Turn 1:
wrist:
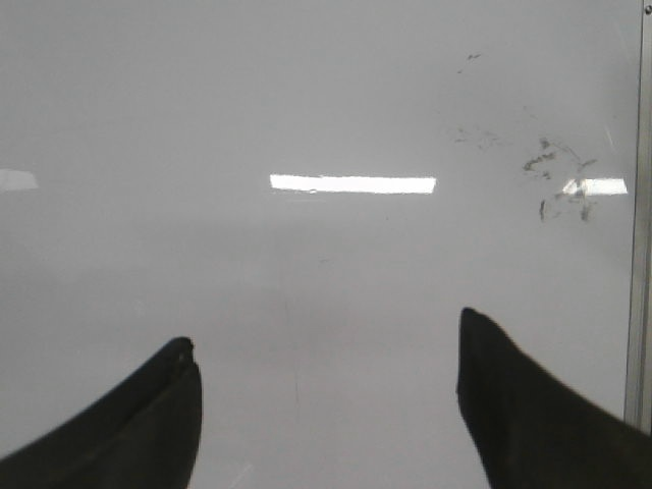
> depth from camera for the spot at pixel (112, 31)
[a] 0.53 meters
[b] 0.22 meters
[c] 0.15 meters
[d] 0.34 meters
d
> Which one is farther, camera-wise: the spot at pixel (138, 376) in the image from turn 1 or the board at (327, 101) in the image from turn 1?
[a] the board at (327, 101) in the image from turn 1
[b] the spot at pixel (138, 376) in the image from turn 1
a
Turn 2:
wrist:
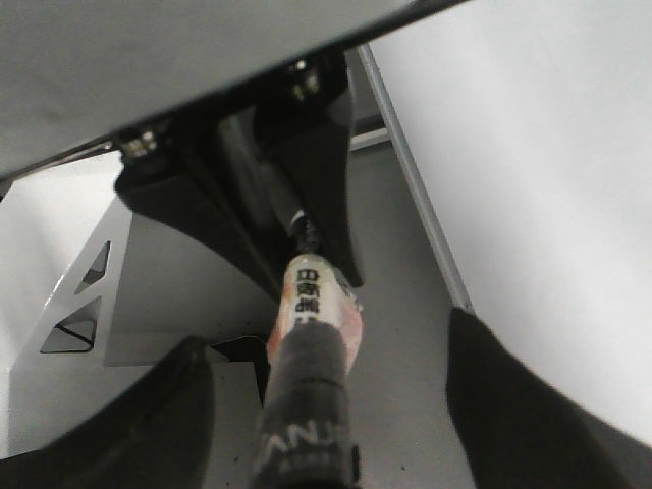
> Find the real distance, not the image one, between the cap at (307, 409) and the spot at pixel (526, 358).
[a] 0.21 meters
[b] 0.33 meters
b
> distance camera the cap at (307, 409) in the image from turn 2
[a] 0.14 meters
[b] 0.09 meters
b
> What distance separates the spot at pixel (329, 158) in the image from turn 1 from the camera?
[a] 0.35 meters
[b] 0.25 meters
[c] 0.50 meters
a
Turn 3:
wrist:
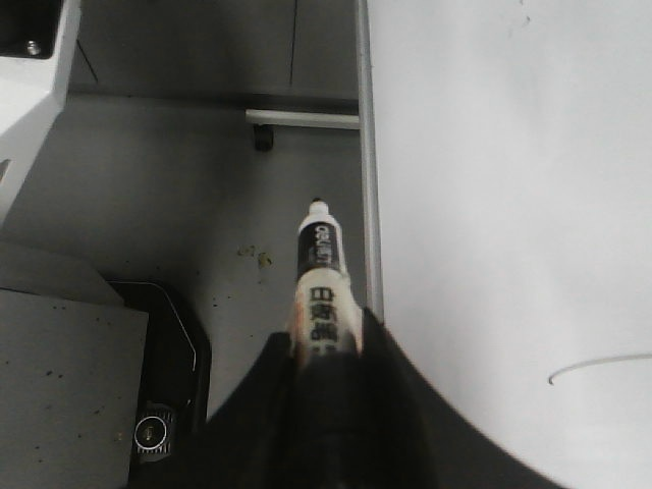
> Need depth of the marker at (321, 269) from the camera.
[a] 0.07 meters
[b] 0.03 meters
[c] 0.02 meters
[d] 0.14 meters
d
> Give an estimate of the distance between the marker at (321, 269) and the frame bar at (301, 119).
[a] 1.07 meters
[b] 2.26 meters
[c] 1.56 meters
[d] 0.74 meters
a
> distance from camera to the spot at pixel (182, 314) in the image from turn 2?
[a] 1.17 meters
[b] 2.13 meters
a
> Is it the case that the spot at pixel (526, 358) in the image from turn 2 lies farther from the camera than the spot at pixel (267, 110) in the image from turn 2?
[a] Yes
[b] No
a
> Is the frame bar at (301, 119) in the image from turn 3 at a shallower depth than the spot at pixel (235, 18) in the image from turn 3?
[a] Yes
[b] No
b
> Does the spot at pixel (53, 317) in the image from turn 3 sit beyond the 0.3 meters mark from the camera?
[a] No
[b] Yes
b
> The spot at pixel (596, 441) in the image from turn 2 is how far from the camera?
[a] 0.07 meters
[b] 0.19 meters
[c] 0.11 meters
a
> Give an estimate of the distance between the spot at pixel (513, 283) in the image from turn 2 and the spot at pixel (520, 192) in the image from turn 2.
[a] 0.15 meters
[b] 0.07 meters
b
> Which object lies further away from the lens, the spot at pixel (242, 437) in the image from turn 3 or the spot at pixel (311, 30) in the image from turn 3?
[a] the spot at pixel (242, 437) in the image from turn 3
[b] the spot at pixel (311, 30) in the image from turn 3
b
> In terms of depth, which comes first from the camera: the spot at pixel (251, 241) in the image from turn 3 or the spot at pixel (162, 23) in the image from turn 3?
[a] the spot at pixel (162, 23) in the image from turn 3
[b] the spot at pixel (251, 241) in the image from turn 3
a
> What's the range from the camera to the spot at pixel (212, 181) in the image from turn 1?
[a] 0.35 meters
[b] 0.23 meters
a
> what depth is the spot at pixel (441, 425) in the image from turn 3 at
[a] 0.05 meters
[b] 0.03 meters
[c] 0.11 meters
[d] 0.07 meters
d
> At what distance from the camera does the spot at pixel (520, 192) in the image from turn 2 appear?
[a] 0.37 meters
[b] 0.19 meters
a
